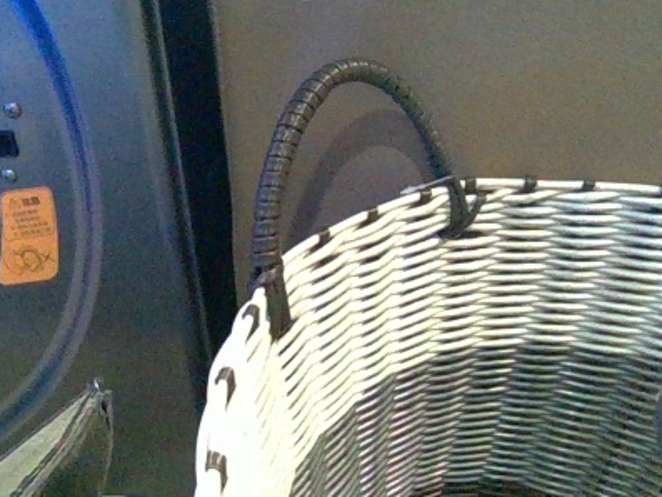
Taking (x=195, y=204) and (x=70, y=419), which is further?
(x=195, y=204)

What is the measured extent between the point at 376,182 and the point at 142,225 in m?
0.136

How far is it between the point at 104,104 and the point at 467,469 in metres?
0.355

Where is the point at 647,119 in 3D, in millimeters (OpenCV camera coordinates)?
(174, -71, 368)

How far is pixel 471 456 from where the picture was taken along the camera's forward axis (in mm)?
483

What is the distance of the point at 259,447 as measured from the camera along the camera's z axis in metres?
0.281

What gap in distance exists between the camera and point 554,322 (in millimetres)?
428

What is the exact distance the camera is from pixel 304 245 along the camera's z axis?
0.312m

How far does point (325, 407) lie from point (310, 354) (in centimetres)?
4.9

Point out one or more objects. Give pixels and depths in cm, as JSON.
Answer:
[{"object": "woven basket", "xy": [479, 344], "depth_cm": 43.3}, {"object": "washing machine", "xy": [97, 175], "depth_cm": 36.0}]

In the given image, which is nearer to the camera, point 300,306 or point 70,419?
point 70,419

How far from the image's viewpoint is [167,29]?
33.6 centimetres

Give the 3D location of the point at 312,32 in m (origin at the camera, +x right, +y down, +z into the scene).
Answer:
(-0.010, -0.112, 0.344)

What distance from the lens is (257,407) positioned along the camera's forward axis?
0.915 feet

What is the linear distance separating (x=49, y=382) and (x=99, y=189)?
0.501 ft

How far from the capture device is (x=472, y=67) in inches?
13.88

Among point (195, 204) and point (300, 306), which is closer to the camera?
point (300, 306)

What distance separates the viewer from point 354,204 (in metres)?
0.392
